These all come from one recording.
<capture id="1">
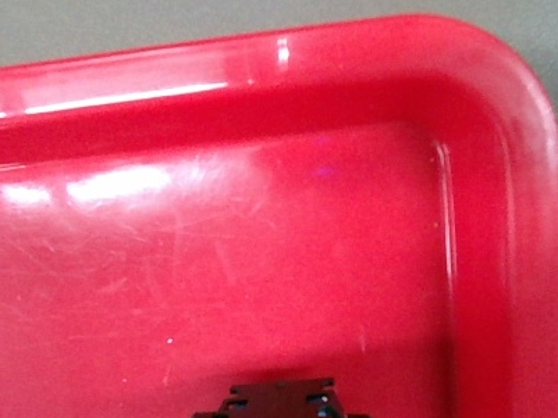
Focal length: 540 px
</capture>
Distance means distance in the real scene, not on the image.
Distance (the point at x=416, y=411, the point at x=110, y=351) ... 10.4 centimetres
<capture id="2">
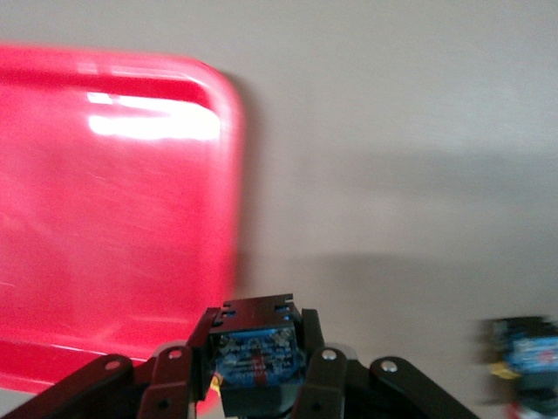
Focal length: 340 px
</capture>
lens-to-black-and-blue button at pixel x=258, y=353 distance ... 12.7 centimetres
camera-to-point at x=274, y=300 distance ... 15.4 centimetres
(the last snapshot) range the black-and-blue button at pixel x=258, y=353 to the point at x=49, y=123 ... 24.2 centimetres
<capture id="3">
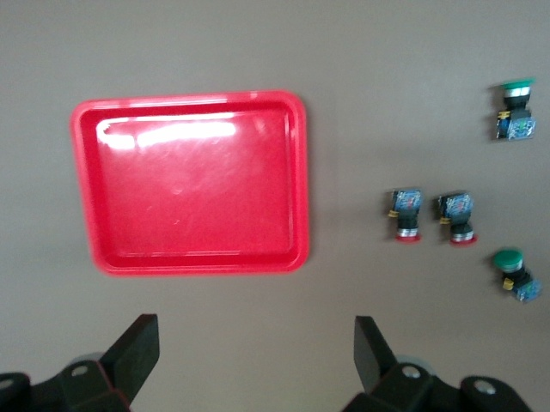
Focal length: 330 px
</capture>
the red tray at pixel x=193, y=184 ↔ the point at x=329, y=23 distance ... 30.1 centimetres
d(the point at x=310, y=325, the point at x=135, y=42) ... 51.0 centimetres
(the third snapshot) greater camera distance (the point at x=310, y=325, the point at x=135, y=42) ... the point at x=310, y=325
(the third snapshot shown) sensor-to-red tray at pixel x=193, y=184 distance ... 50.9 centimetres
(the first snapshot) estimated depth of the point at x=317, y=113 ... 15.0 centimetres
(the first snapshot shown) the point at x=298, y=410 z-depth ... 13.8 centimetres
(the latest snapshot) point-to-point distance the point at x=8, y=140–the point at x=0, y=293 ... 26.1 centimetres
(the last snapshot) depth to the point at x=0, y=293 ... 56.0 centimetres
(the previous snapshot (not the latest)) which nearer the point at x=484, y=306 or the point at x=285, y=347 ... the point at x=285, y=347
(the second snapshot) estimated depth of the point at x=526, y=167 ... 22.9 centimetres
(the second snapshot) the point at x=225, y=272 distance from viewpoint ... 23.5 centimetres
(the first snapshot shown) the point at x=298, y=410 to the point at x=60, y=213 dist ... 9.8 centimetres
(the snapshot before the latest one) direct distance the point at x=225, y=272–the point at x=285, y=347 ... 11.6 centimetres
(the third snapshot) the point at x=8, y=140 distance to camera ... 50.4 centimetres
